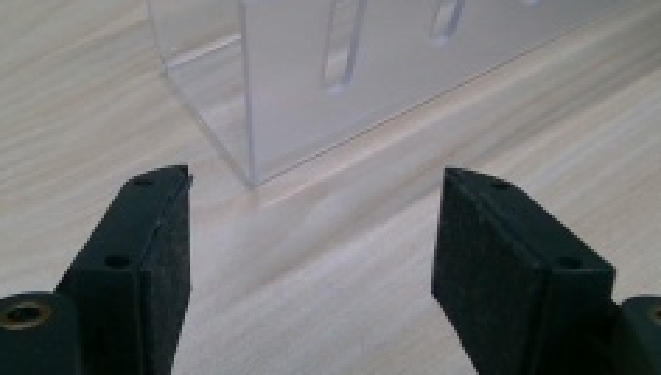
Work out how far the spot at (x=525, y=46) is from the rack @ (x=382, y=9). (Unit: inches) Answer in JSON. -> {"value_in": 3.3}
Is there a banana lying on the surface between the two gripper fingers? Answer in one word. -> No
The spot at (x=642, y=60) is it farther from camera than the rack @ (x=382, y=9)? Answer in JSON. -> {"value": true}
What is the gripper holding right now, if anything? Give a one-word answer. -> Nothing
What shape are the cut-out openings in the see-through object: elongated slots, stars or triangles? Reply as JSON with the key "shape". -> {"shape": "elongated slots"}
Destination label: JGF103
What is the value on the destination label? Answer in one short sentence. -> The destination label is JGF103.
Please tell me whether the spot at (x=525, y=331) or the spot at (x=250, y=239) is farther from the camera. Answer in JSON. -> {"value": "spot at (x=250, y=239)"}
